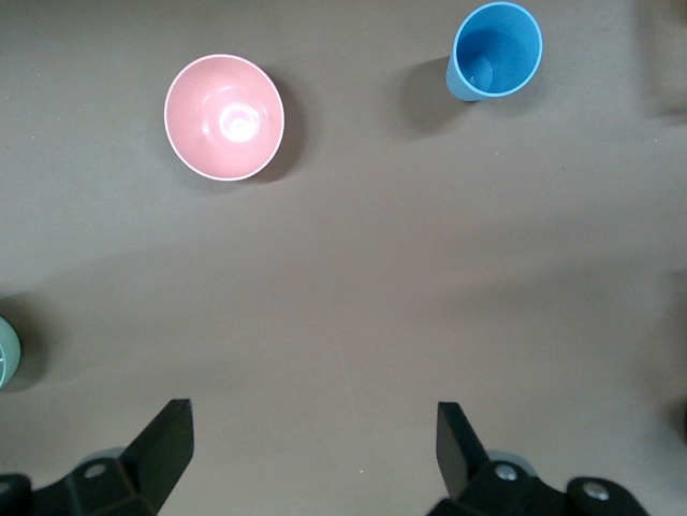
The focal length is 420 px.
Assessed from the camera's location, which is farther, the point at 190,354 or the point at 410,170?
the point at 190,354

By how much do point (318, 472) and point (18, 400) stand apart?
0.450 m

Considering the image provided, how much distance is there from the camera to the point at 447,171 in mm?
514

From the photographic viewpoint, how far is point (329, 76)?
498mm

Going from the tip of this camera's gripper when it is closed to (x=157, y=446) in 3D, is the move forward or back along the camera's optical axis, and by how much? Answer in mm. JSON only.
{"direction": "back", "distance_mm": 42}

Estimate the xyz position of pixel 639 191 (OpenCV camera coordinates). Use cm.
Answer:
(36.2, -8.4, 50.8)

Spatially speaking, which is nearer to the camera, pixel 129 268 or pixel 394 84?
pixel 394 84

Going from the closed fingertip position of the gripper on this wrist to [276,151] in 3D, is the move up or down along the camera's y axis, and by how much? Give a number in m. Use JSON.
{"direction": "up", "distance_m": 0.182}

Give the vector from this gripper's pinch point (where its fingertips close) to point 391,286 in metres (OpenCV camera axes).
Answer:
(0.070, -0.025, 0.381)

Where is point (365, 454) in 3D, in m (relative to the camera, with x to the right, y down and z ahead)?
(0.028, 0.279, 0.594)

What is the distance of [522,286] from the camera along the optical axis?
1.762ft

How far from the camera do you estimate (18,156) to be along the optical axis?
20.99 inches

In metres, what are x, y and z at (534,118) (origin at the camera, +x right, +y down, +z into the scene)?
(0.226, -0.170, 0.497)

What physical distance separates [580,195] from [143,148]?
21.71 inches

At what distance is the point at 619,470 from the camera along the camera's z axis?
0.581m

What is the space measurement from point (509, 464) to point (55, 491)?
0.114 meters

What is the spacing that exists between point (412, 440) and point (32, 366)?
1.817ft

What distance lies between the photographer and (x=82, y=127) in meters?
0.522

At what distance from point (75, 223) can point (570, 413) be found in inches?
28.25

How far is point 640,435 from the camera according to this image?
569 mm

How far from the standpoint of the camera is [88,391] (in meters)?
0.594

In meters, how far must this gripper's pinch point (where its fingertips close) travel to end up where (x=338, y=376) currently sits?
0.421

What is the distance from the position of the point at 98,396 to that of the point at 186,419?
56.1 cm

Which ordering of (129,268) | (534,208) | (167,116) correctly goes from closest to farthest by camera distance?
(167,116) → (534,208) → (129,268)

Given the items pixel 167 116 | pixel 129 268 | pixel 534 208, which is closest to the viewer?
pixel 167 116

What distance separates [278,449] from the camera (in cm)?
59.9
